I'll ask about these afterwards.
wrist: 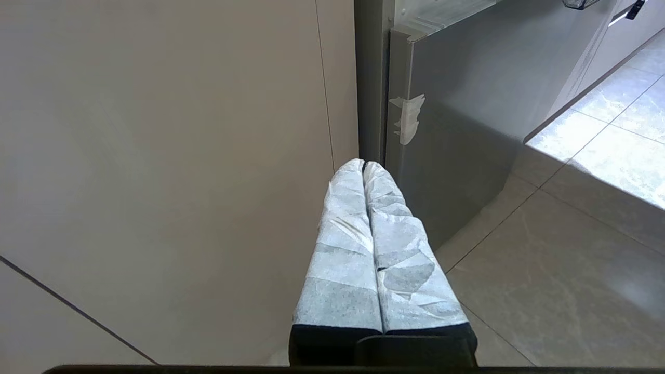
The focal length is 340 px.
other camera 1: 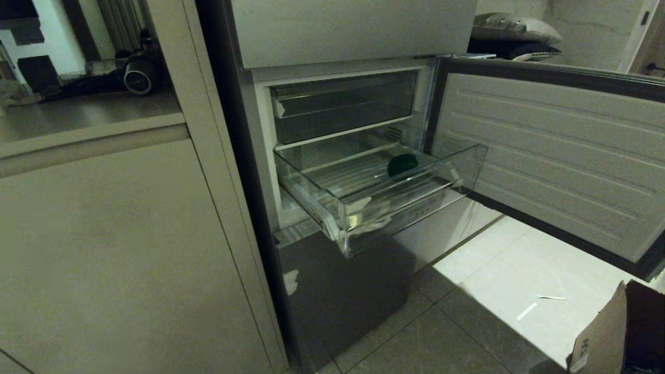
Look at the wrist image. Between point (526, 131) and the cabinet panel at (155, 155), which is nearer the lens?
The cabinet panel at (155, 155).
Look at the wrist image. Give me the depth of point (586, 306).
42.3 in.
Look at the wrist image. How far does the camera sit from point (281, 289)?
33.6 in.
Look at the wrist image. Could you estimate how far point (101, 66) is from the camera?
13.8 in.
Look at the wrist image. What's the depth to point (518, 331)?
40.9 in.
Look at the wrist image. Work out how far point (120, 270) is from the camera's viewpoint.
20.1 in.
